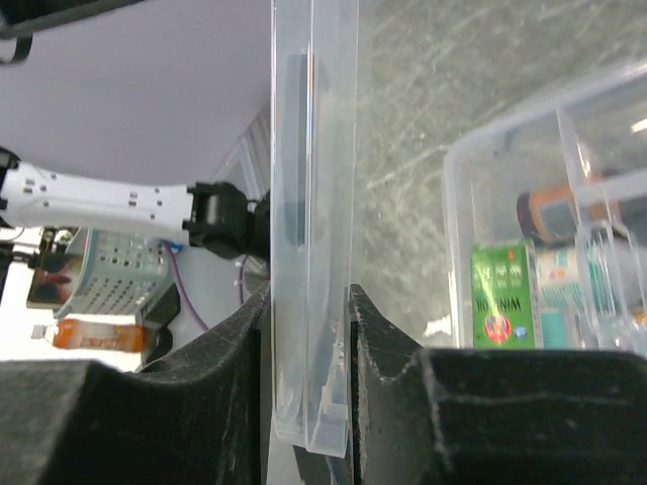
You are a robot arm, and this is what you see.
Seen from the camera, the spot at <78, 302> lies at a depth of 83.3 cm.
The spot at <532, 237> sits 20.8 cm from the camera.
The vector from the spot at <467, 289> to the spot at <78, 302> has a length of 86.7 cm.
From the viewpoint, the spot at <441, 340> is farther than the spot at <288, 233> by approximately 24.4 cm.
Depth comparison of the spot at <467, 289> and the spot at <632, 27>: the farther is the spot at <632, 27>.
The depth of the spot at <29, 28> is 15.3 cm.
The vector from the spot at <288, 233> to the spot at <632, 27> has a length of 35.9 cm.
